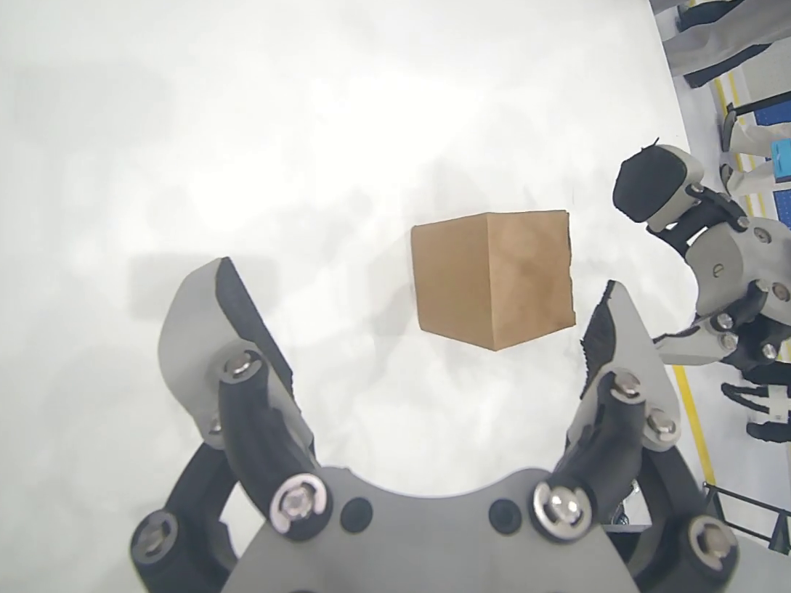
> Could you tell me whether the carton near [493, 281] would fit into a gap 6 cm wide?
No
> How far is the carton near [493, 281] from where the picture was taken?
7.9 in
